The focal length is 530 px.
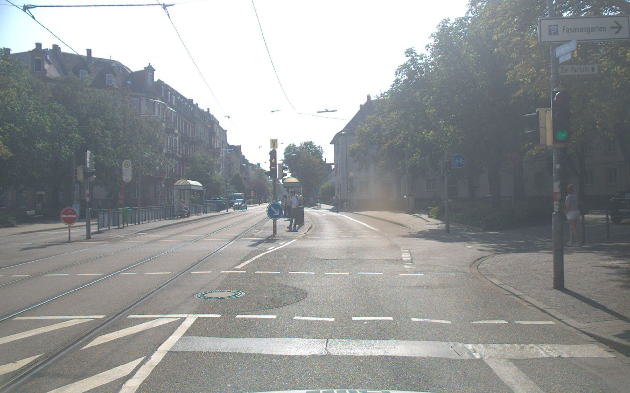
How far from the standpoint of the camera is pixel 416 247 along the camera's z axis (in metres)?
16.0

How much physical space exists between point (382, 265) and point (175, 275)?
14.9ft

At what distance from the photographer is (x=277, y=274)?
1046cm

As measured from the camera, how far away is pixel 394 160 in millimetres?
57085

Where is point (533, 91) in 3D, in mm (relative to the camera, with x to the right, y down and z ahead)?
(7343, -3336, 18243)

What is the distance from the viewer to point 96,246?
60.5ft

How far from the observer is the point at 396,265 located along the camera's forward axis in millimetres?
11847

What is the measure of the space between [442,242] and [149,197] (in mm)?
61703

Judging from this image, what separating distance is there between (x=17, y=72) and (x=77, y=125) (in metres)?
5.20

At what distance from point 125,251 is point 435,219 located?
64.6 feet

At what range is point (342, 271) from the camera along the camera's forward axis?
428 inches

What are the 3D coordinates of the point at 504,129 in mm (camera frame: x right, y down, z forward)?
(9332, -3093, 26773)

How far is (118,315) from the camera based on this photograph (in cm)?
687

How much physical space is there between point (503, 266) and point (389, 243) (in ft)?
20.3

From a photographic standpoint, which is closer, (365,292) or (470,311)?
(470,311)

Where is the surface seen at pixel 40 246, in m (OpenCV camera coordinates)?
(-10.35, 1.87, 19.59)

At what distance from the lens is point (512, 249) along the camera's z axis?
1514cm

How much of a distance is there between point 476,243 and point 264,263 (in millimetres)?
8018

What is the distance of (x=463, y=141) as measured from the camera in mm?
29841

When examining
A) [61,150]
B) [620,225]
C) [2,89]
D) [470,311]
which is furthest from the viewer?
[61,150]

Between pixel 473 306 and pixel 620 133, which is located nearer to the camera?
pixel 473 306

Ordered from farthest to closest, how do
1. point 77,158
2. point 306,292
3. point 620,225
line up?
1. point 77,158
2. point 620,225
3. point 306,292

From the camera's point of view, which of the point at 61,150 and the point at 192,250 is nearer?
the point at 192,250
